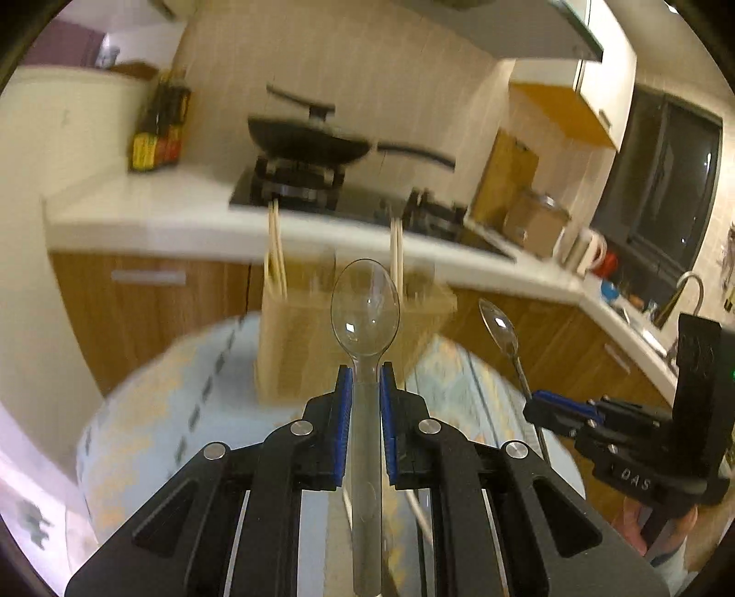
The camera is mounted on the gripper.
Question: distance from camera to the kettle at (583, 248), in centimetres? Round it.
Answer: 93

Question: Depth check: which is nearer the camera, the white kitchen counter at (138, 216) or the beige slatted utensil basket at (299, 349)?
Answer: beige slatted utensil basket

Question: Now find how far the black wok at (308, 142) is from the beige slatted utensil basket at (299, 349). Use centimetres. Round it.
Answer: 45

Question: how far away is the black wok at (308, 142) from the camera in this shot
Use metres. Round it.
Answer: 0.49

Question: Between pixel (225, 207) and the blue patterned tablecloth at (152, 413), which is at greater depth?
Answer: pixel (225, 207)

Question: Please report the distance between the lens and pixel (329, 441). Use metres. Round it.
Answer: 0.08

